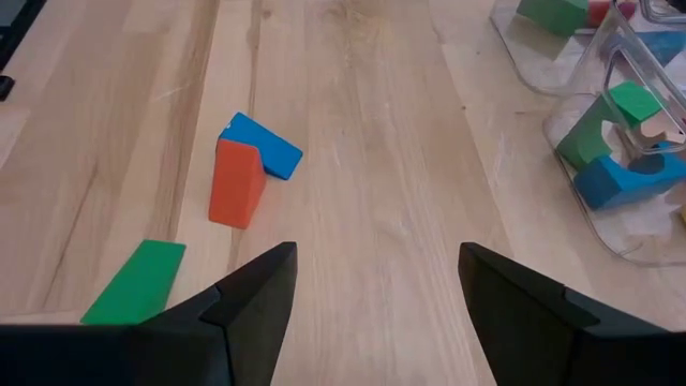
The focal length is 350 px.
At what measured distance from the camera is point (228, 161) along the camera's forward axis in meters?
0.234

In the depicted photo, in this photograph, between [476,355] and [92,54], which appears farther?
[92,54]

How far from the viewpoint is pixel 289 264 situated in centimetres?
9.5

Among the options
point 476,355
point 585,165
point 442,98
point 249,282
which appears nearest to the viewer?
point 249,282

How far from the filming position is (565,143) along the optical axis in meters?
0.280

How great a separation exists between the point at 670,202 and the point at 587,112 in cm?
10.2

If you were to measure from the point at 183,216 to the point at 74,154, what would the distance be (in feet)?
0.357

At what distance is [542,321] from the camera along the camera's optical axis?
0.221ft

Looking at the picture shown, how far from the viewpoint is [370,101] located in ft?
1.022

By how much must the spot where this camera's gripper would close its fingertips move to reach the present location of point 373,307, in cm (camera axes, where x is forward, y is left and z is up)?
(10.9, -0.7, -5.2)

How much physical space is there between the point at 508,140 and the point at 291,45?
0.224 meters

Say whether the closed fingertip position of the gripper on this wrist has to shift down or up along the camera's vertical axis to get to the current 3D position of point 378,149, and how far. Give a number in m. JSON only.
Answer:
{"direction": "up", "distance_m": 0.055}

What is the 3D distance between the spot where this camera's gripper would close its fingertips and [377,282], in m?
0.124

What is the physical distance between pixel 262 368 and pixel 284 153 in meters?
0.206

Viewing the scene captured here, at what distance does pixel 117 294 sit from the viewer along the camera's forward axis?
7.91 inches

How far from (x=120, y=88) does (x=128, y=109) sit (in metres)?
0.029

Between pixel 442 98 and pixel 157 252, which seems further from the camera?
pixel 442 98

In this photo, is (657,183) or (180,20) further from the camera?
(180,20)

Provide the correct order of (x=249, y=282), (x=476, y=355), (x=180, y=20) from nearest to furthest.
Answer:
1. (x=249, y=282)
2. (x=476, y=355)
3. (x=180, y=20)

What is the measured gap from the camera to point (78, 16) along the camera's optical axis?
1.172 feet

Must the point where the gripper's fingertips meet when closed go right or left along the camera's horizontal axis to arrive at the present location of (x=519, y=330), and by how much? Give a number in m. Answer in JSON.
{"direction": "right", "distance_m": 0.027}

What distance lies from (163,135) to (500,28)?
354mm

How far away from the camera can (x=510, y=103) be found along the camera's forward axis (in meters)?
0.318

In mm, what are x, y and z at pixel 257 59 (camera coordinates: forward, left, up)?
(335, 84, 129)

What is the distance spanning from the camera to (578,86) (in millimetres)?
332

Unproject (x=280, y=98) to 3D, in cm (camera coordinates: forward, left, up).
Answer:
(31.0, 5.7, 8.5)

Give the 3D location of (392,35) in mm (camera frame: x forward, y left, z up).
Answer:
(362, -50, 164)
